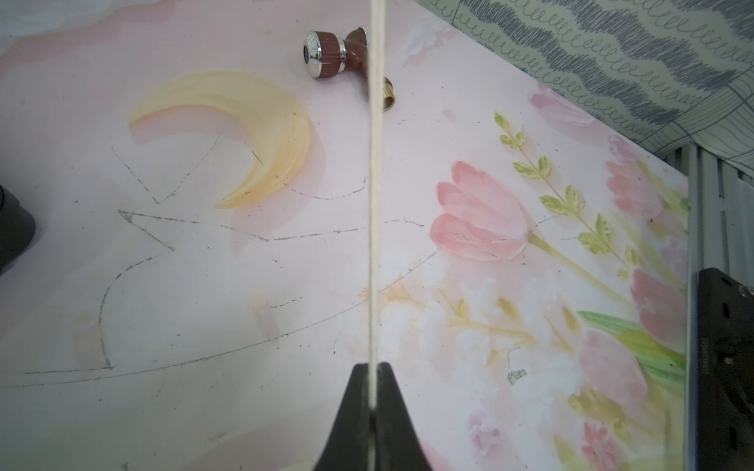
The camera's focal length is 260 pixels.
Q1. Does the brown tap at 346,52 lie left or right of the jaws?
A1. Left.

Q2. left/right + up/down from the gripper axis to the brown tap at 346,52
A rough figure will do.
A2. 3 centimetres to the left and 12 centimetres up.

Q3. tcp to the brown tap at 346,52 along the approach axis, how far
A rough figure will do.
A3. Roughly 27 centimetres.

